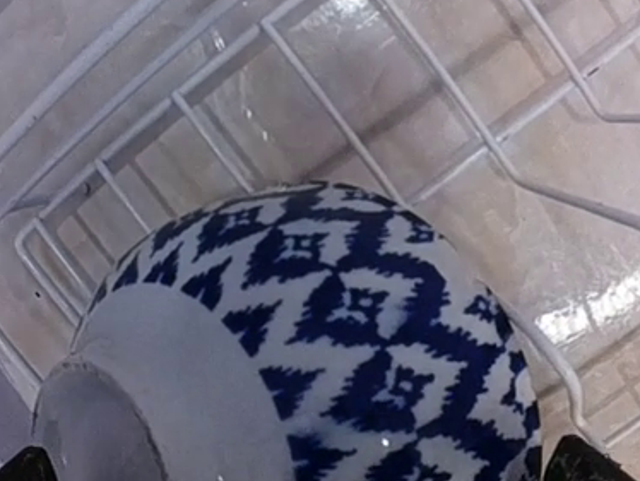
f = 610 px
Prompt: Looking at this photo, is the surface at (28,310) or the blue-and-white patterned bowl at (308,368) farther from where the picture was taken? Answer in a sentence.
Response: Between the surface at (28,310) and the blue-and-white patterned bowl at (308,368), the more distant from the lens is the surface at (28,310).

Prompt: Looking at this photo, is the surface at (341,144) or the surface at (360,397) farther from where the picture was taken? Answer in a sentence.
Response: Between the surface at (341,144) and the surface at (360,397), the more distant from the lens is the surface at (341,144).

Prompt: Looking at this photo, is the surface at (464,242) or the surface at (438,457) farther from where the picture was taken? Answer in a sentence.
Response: Between the surface at (464,242) and the surface at (438,457), the more distant from the lens is the surface at (464,242).

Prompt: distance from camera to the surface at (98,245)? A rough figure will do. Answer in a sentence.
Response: Measured from the camera, the surface at (98,245) is 20 cm away.

